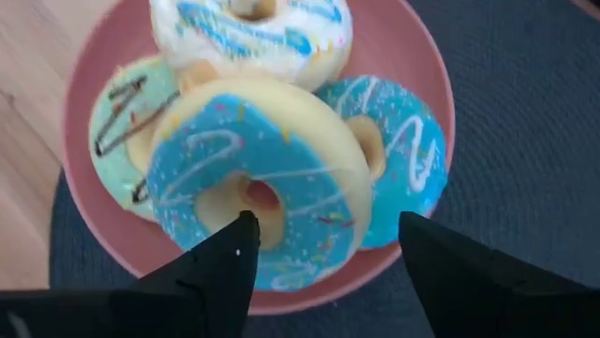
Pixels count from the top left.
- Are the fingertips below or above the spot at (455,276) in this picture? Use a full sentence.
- The fingertips appear above the spot at (455,276) in the picture.
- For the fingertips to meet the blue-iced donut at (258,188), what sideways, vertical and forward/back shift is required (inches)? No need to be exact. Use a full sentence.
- Getting the fingertips onto the blue-iced donut at (258,188) requires moving 1 in left, 1 in up and 0 in back.
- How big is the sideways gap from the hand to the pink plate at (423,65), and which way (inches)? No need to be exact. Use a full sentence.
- Measured sideways from the fingers, the position of the pink plate at (423,65) is 2 in right.
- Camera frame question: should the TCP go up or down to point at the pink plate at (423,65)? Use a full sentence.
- To point right at the pink plate at (423,65), the image-frame shift for the gripper is up.
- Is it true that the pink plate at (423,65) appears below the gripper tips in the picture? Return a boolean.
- False.
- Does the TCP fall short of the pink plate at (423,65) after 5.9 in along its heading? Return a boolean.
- false
